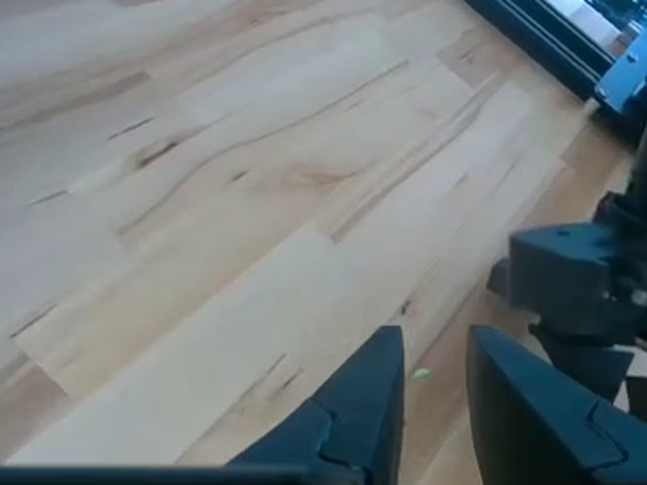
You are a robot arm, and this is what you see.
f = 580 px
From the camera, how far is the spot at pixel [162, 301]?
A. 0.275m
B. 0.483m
A

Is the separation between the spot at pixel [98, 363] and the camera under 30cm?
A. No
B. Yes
B

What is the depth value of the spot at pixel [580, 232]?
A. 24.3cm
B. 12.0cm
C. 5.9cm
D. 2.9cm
A

